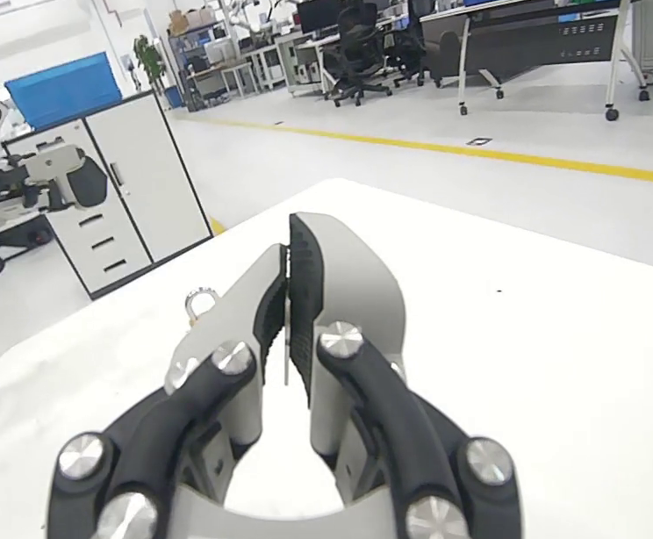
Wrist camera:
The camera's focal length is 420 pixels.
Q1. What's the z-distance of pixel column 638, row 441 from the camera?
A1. About 0.255 meters

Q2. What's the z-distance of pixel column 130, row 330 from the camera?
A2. About 0.499 meters

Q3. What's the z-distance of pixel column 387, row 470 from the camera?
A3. About 0.072 meters

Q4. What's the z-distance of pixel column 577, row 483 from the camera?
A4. About 0.245 meters

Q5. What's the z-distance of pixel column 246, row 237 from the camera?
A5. About 0.627 meters

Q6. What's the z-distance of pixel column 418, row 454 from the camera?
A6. About 0.071 meters

